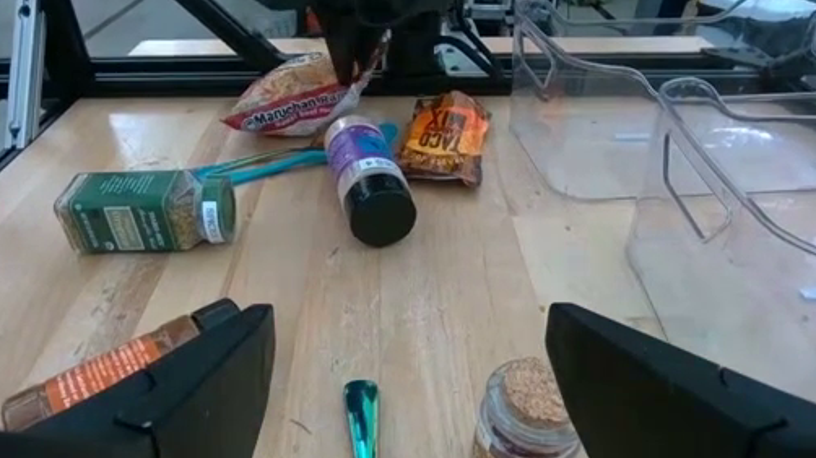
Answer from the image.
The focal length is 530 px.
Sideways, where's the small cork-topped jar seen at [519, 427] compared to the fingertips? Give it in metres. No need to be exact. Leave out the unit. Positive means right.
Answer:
0.05
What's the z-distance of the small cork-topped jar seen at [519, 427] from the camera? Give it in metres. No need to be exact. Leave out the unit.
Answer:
0.19
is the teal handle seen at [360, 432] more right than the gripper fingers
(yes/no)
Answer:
No.
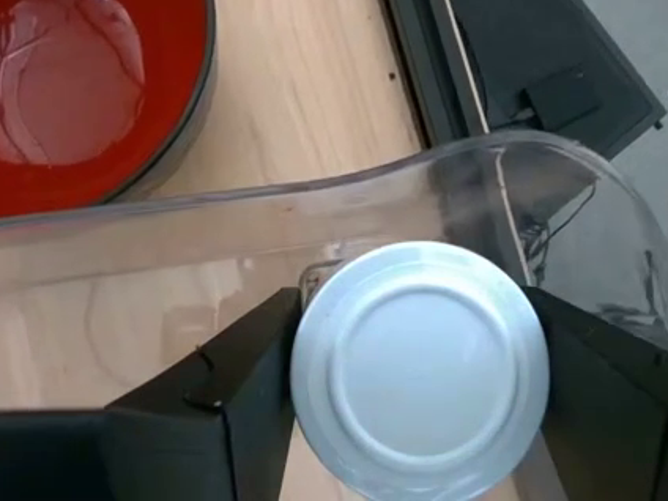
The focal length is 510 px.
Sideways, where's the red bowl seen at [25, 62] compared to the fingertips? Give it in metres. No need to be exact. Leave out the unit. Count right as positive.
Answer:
-0.11
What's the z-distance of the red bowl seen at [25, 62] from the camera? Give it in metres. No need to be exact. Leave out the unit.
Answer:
0.16
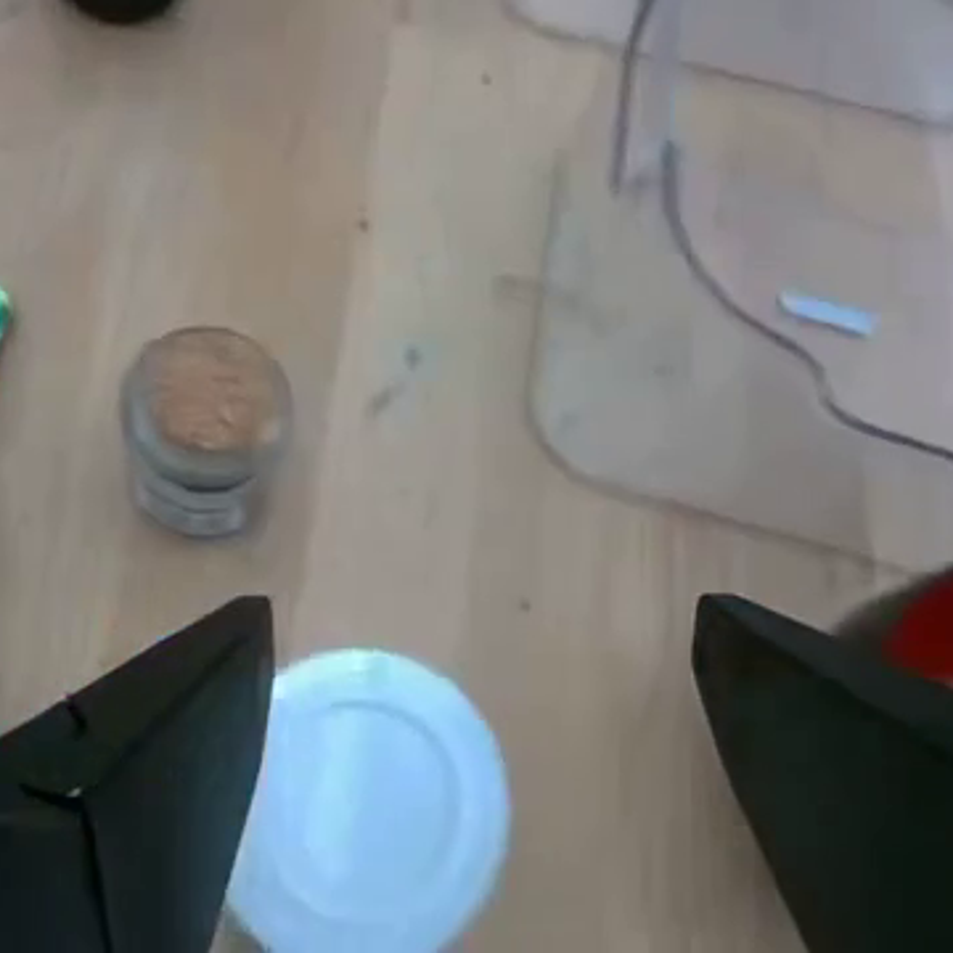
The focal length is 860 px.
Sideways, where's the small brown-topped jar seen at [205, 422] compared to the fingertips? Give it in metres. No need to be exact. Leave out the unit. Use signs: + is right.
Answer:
-0.05
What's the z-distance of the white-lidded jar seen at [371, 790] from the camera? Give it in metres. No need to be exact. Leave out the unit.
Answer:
0.12
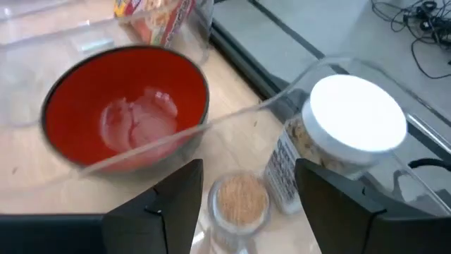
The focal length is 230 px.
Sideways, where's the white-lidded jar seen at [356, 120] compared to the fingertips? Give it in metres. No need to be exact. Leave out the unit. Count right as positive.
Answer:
0.05
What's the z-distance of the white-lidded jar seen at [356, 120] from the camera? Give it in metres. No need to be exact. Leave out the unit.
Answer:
0.10
